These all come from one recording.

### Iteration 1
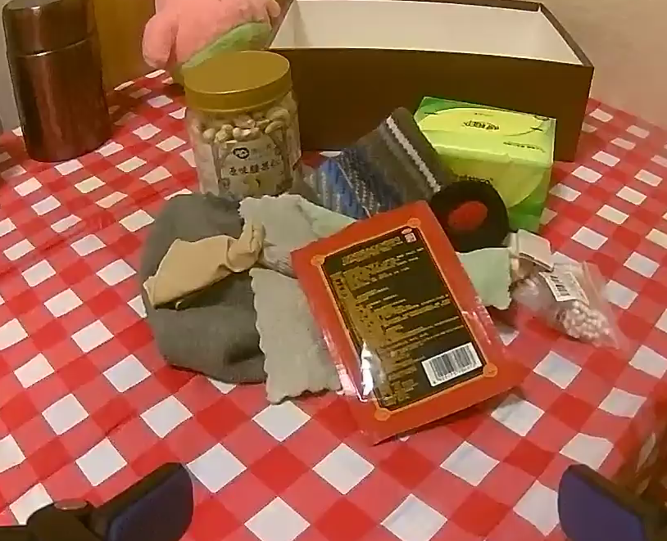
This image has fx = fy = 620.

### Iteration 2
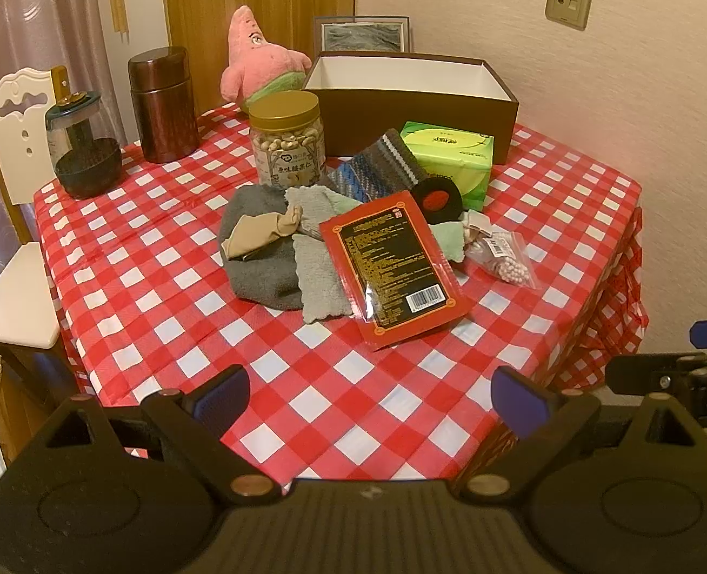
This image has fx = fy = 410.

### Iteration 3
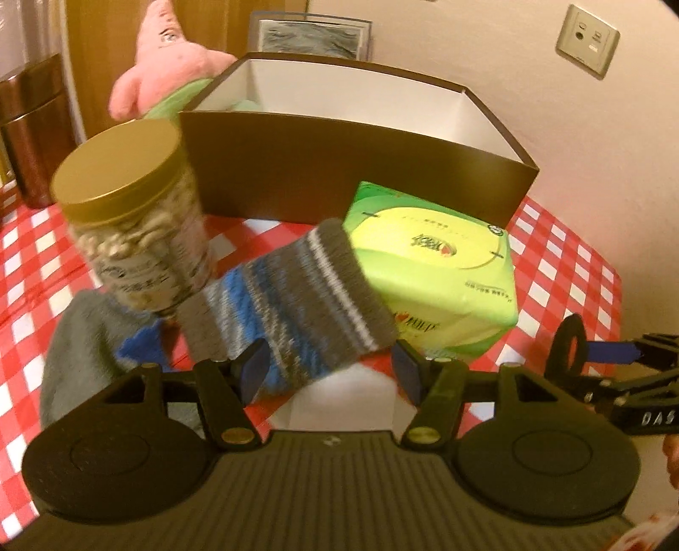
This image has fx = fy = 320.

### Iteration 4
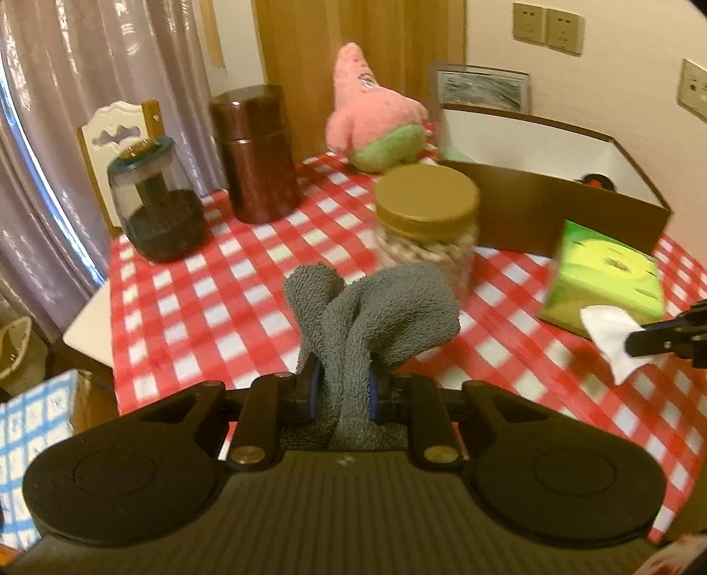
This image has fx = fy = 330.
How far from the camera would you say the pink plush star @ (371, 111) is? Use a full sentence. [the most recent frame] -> The camera sees the pink plush star @ (371, 111) at a depth of 48.4 centimetres.
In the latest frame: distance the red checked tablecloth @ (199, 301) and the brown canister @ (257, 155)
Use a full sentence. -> The distance of the red checked tablecloth @ (199, 301) from the brown canister @ (257, 155) is about 20.8 centimetres.
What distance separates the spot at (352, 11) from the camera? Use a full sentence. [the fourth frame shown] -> Seen from the camera, the spot at (352, 11) lies at a depth of 46.4 centimetres.
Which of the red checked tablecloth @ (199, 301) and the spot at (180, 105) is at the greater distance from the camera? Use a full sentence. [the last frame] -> Ranking the red checked tablecloth @ (199, 301) and the spot at (180, 105) by depth, the farther comes out as the spot at (180, 105).
